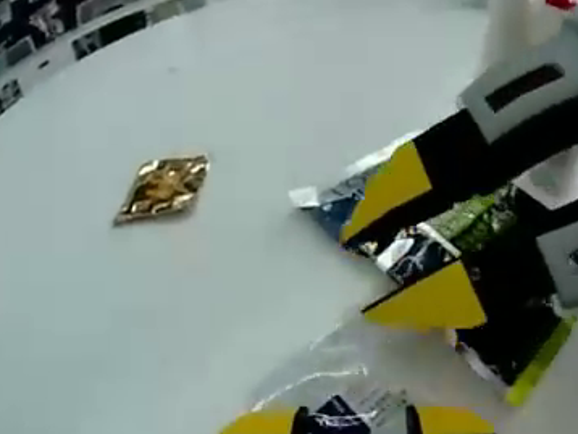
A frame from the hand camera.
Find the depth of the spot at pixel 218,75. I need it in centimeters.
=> That's 37.7 centimetres.
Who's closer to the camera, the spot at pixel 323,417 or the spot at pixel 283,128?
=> That's the spot at pixel 323,417.
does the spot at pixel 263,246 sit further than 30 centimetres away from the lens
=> no
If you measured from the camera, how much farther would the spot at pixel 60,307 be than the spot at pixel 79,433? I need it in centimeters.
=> 5.5 centimetres farther.
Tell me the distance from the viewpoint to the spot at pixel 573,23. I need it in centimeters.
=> Maybe 6.5 centimetres.
